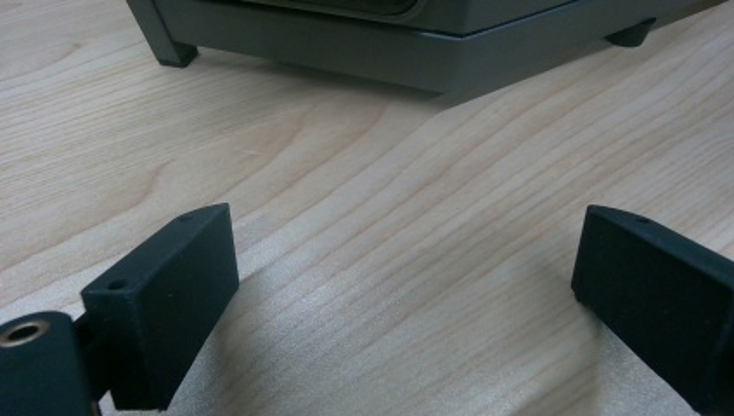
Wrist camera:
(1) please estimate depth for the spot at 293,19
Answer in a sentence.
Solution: I'd say 16.7 cm.
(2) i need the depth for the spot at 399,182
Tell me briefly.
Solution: Around 16.2 cm.
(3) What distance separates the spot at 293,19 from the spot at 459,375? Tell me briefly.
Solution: Close to 15.8 cm.
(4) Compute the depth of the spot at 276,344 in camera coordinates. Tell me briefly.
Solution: 12.3 cm.
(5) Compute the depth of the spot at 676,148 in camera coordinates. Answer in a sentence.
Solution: That's 17.3 cm.
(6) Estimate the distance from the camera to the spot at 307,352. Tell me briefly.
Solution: 12.1 cm from the camera.
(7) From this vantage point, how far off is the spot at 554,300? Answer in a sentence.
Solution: The camera is 13.1 cm from the spot at 554,300.
